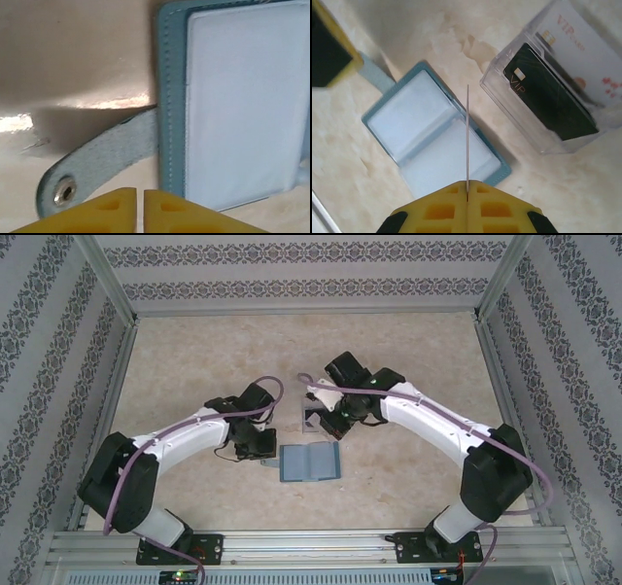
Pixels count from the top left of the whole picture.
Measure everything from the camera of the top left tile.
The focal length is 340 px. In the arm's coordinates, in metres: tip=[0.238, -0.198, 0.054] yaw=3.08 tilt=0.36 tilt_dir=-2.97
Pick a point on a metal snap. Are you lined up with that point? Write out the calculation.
Metal snap: at (64, 192)
Going straight down, the gripper lands at: (107, 140)
Error right in the picture: about -0.017 m
Error up in the picture: about -0.016 m
Picture right, in the arm's axes = (cos(yaw), sin(yaw)) = (cos(3.08), sin(3.08)) = (-0.998, 0.062)
Picture up, in the arm's axes = (-sin(yaw), cos(yaw)) = (-0.062, -0.998)
Move = error right * picture right + error up * picture up = -0.017 * (-0.998, 0.062) + (-0.016) * (-0.062, -0.998) = (0.018, 0.015) m
Goal = tip + move = (0.238, -0.198) + (0.018, 0.015) = (0.256, -0.183) m
Distance to move = sqrt(0.018^2 + 0.015^2) = 0.023 m
Lined up (within 0.02 m)? 0.023 >= 0.02, so no
